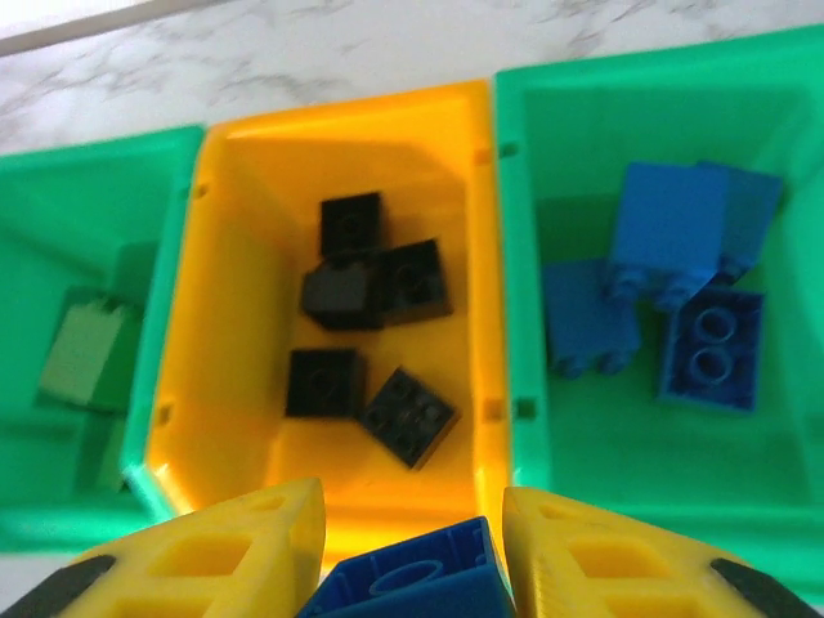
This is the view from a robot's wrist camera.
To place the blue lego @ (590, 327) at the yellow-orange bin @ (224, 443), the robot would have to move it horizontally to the left in the image.
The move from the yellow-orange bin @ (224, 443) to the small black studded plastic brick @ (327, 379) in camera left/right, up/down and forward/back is 37 mm to the right, 22 mm up and 24 mm forward.
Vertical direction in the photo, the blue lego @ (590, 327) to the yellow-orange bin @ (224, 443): down.
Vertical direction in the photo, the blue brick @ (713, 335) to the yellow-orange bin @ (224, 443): down.
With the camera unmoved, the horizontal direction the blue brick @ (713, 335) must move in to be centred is left.
